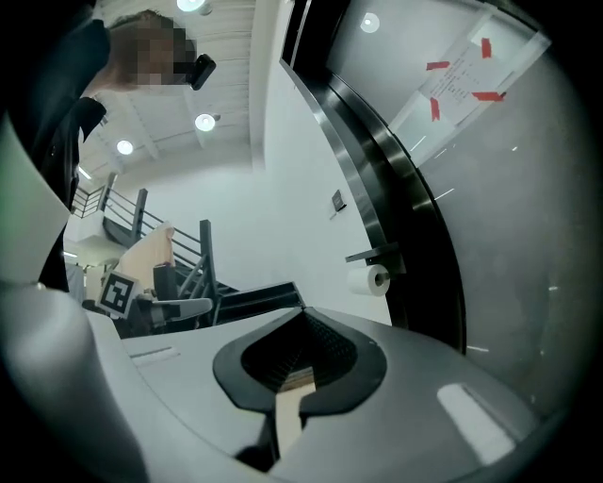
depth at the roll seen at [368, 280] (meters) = 0.36
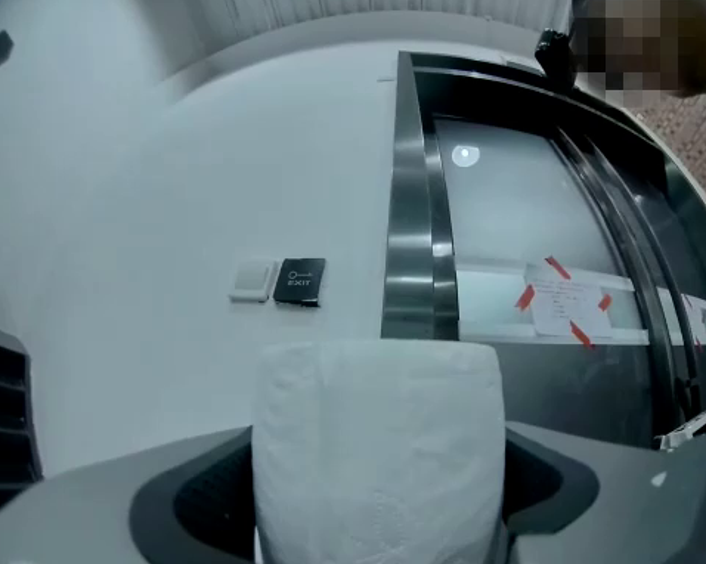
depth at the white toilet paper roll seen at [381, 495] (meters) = 0.05
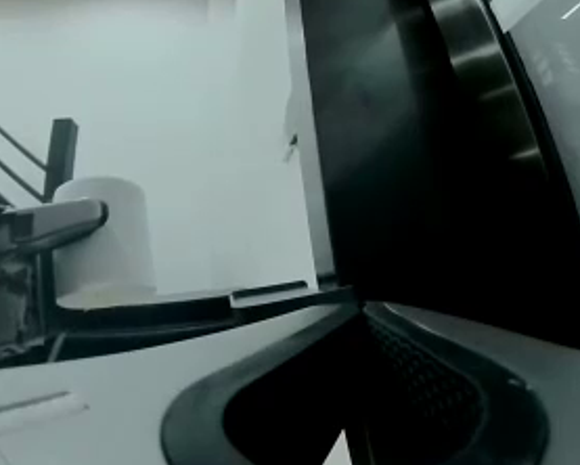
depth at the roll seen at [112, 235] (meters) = 0.27
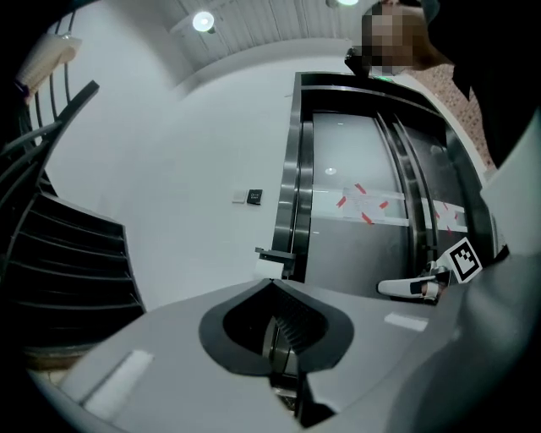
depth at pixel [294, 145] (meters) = 0.74
